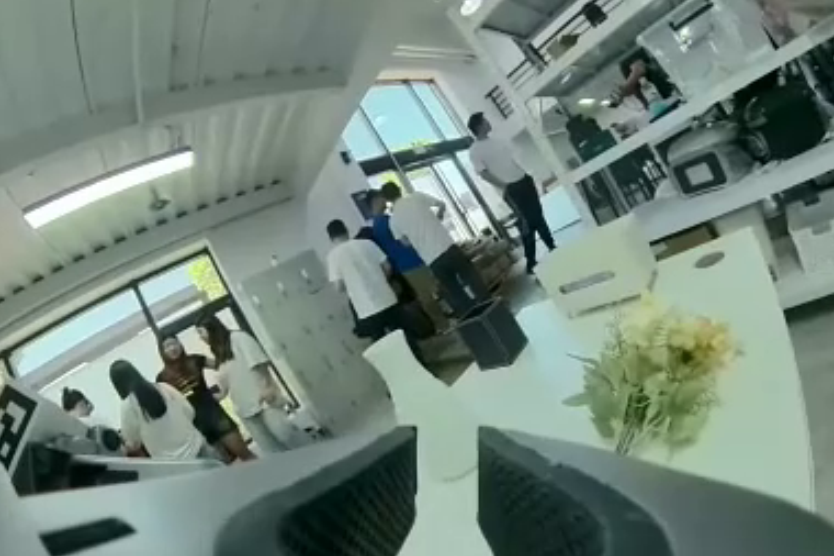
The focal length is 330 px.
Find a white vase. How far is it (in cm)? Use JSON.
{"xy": [426, 405], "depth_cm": 38.3}
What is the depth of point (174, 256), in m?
2.812
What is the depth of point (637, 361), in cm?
27.9
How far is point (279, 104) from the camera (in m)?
2.492
